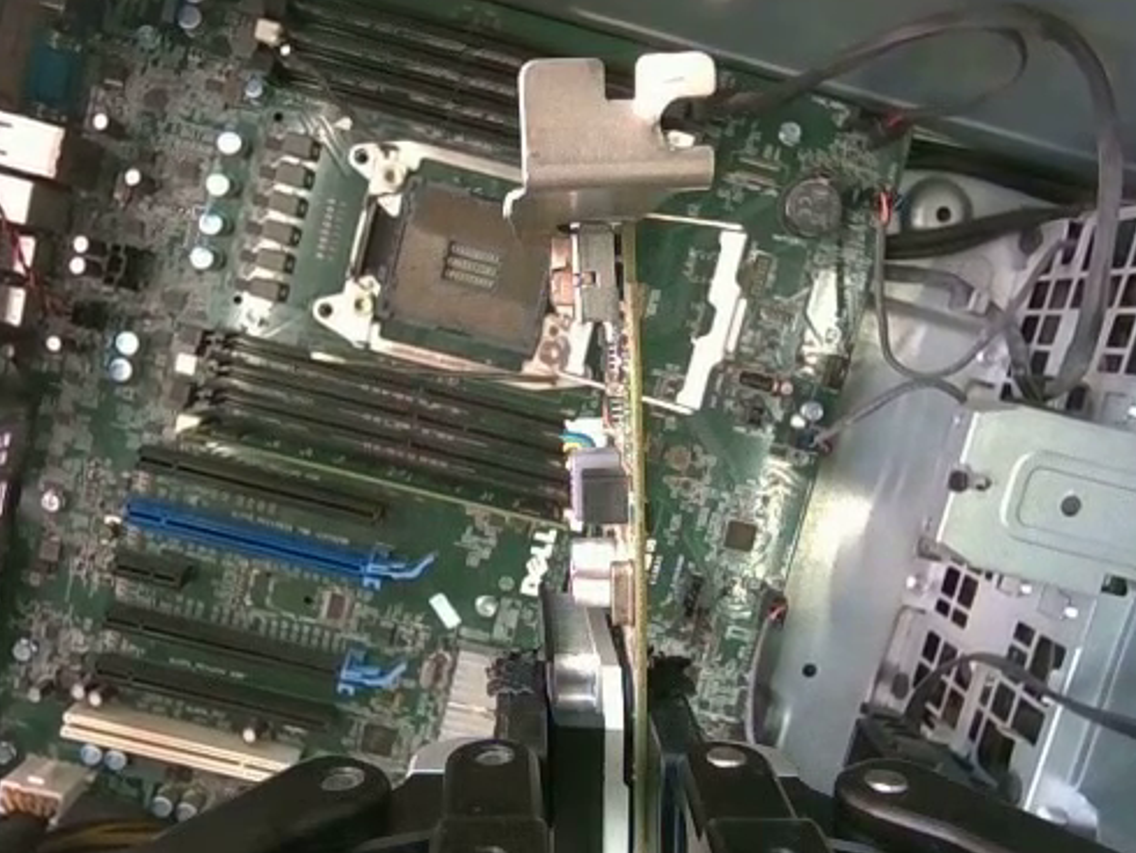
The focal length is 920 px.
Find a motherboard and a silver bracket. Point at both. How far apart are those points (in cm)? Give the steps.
Motherboard: at (332, 404), depth ≈ 33.1 cm
Silver bracket: at (1058, 504), depth ≈ 26.3 cm
Difference across the image ≈ 22.7 cm
Depth difference = 33.1 − 26.3 = 6.8 cm
Straight-line distance = √(difference across the image² + depth difference²) = √(22.7² + 6.8²) = 23.7 cm
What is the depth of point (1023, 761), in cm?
28.2
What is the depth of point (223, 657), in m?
0.342
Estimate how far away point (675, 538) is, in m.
0.343
